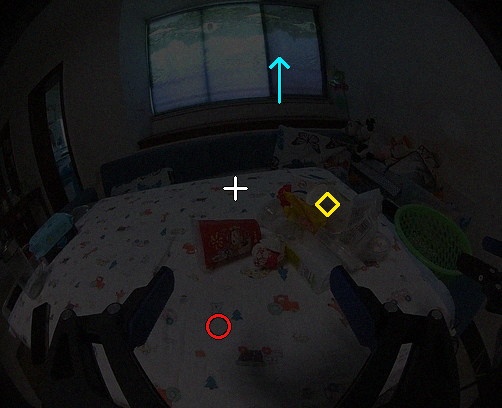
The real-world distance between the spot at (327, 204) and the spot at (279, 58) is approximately 217.9 cm.
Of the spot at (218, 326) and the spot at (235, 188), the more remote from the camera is the spot at (235, 188).
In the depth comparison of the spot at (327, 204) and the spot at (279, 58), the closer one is the spot at (327, 204).
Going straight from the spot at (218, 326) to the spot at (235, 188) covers 45.2 cm.
